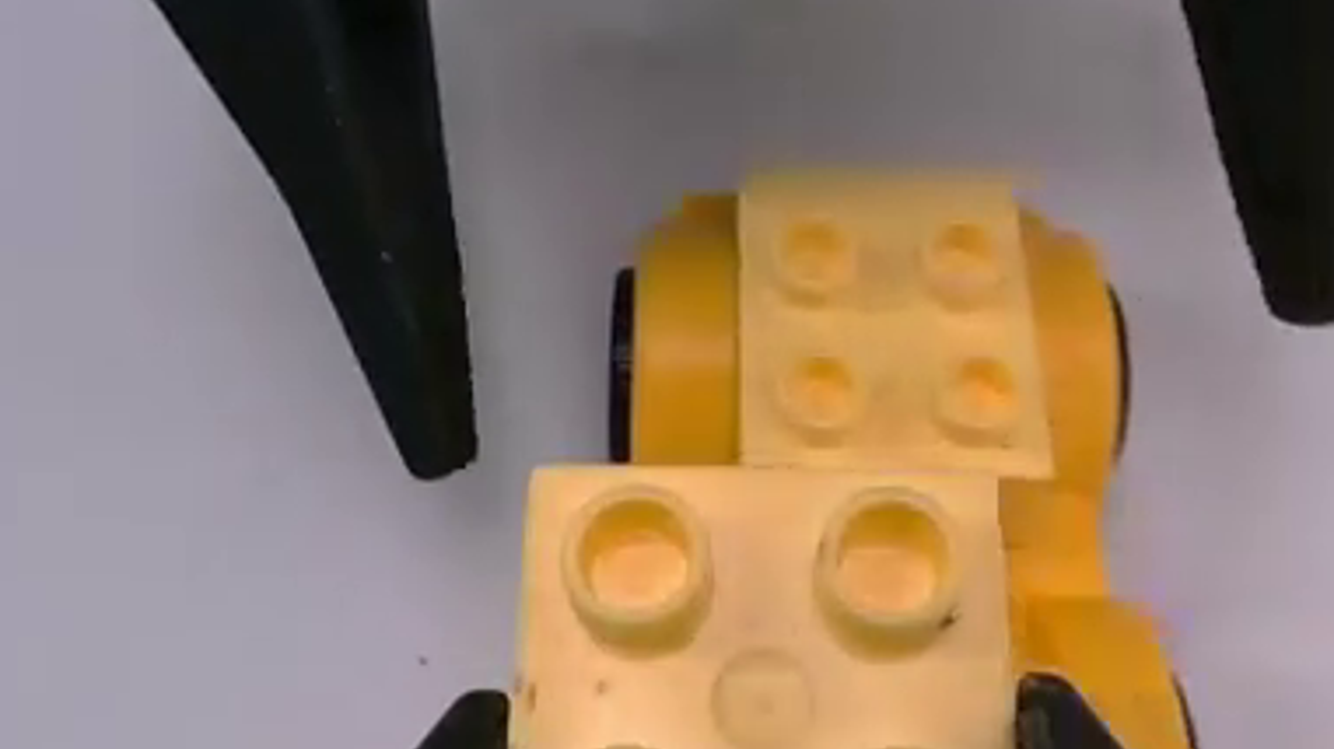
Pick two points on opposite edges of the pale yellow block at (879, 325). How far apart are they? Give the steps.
Physical size ≈ 3.1 cm
Edge pixels: (740, 325), (1034, 325)
Size in the image = 1034 − 740 = 294 px
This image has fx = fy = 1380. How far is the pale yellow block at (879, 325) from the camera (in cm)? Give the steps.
Distance from the camera = focal length × physical size / size in the image = 1380 × 3.1 / 294 = 14.6 cm
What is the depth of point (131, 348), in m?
0.185
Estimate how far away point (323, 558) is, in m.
0.170
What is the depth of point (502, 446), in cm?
18.0
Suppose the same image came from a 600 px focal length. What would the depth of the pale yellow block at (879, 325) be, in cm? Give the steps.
Distance from the camera = focal length × physical size / size in the image = 600 × 3.1 / 294 = 6.3 cm
